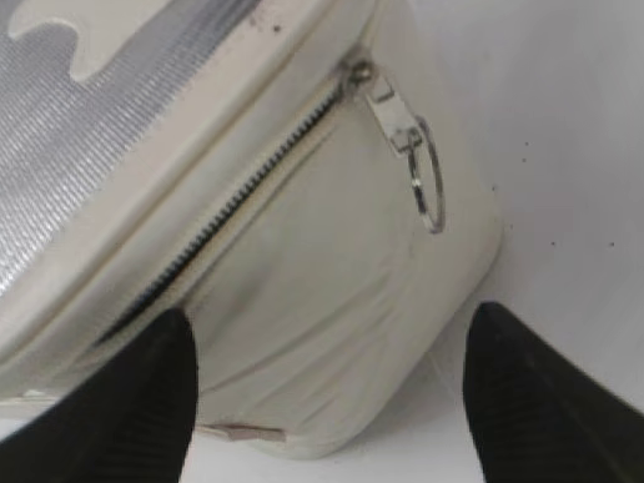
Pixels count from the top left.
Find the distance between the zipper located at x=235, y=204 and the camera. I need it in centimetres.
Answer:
The depth is 11.7 cm.
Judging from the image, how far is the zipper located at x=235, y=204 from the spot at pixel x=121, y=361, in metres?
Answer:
Around 0.036 m, point to point.
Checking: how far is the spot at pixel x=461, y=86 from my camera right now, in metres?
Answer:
I'd say 0.250 m.
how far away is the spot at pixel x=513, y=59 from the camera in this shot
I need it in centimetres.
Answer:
It's 24.4 cm away.
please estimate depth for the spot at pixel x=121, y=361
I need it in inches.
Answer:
Its depth is about 3.8 in.
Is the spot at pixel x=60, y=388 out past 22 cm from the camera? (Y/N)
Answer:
N
